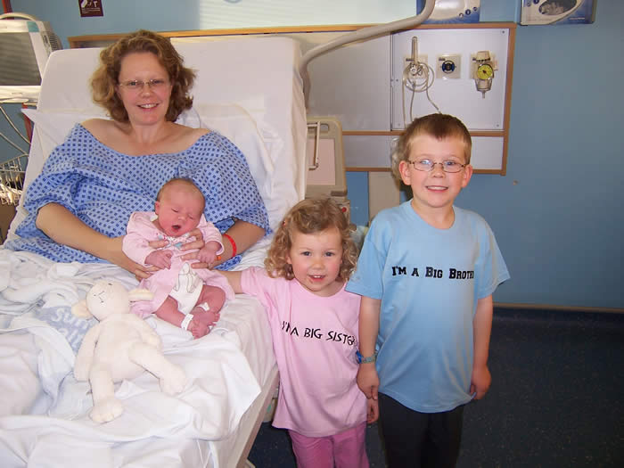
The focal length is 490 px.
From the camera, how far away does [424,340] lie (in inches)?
48.3

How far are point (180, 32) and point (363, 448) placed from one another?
2123 mm

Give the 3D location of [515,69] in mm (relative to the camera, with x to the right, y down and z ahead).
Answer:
(971, -782, 2320)

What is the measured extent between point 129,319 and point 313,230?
480mm

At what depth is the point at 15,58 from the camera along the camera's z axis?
2422 mm

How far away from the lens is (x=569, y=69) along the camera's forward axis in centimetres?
228

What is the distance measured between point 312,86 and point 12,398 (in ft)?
6.41

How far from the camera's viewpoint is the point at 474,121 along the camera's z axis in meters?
2.38

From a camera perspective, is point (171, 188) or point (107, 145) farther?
point (107, 145)

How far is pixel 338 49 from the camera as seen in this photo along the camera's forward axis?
7.80 ft

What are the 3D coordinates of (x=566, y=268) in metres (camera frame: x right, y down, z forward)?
(1.34, 0.18, 2.56)

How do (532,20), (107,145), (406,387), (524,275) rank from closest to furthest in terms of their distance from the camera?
(406,387) < (107,145) < (532,20) < (524,275)

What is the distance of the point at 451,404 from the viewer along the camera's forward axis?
1.27m

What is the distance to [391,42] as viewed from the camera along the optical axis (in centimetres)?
233

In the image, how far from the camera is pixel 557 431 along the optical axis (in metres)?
1.80

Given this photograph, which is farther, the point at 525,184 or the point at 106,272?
the point at 525,184

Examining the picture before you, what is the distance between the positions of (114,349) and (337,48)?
1.87m

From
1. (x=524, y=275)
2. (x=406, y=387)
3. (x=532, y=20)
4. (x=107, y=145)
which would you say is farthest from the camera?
(x=524, y=275)

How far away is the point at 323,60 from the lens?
2395 mm

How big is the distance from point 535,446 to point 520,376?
437 millimetres

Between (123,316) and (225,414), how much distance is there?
0.31 metres

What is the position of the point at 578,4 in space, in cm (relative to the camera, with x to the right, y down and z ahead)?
(119, -102, 216)

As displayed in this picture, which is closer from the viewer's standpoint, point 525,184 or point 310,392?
point 310,392
